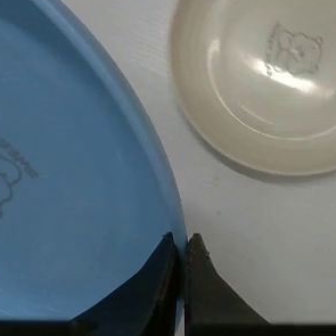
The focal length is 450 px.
The 3D distance between the cream plate at (300, 41) and the point at (236, 176) comes to 0.120 m.
The distance from the camera to the cream plate at (300, 41) is 0.360 m.
From where the picture was taken, the point at (271, 123) is about 0.363 m away.
